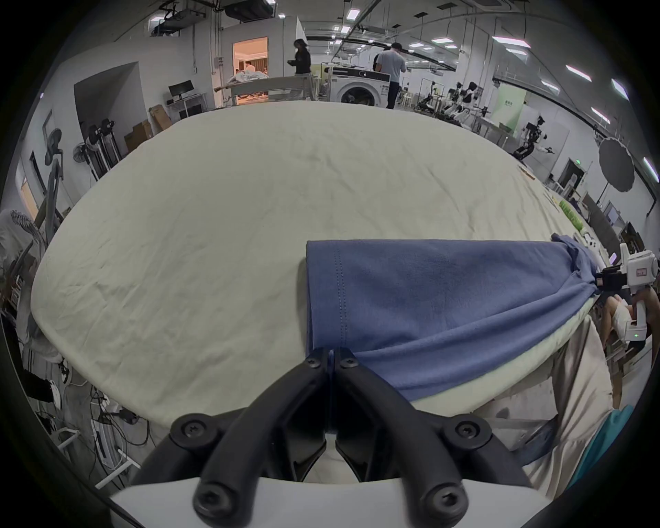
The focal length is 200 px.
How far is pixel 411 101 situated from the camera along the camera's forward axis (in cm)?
530.0

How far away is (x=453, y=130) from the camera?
2.188 feet

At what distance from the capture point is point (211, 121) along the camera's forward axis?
0.50m

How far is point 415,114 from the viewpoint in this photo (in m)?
0.75

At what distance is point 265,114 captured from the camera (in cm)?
49.7

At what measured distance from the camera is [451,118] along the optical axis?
3.21m
